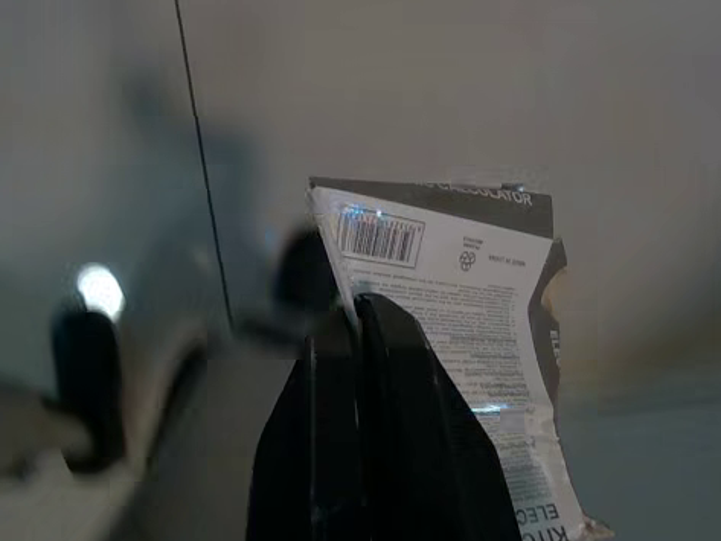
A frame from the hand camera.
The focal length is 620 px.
For this image, determine the depth of the barcode @ (377, 236). Tell me briefly. It's about 5 inches away.
What is the depth value of the printed plastic wrapper @ (468, 259)? Tell me briefly. It's about 6 inches away.
